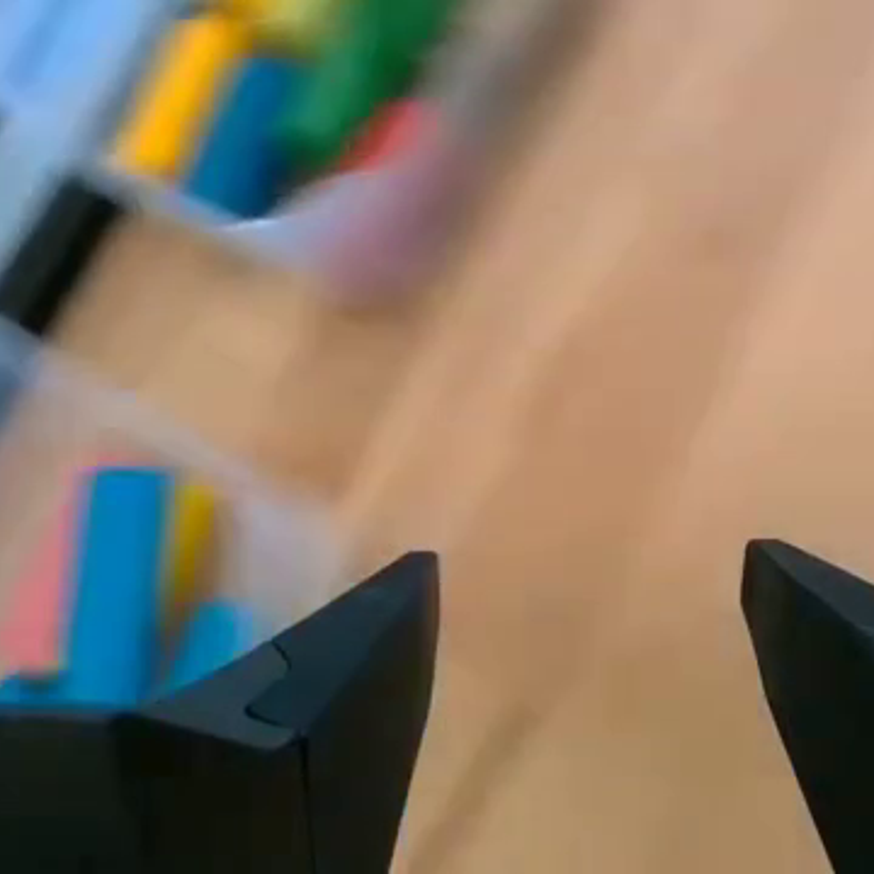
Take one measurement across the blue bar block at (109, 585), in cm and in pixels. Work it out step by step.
Actual size ≈ 2.7 cm
Opposite edges: (75, 581), (159, 592)
Size in the image = √((159 - 75)² + (592 - 581)²) = 85 px
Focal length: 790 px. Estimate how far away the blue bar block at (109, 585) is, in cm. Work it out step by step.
Distance from the camera = focal length · actual size / size in the image = 790 · 2.7 / 85 = 25.1 cm
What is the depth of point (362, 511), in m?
0.270
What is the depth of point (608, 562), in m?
0.249
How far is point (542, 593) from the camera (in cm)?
25.2
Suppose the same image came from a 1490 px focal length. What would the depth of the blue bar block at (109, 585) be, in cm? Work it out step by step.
Distance from the camera = focal length · actual size / size in the image = 1490 · 2.7 / 85 = 47.3 cm
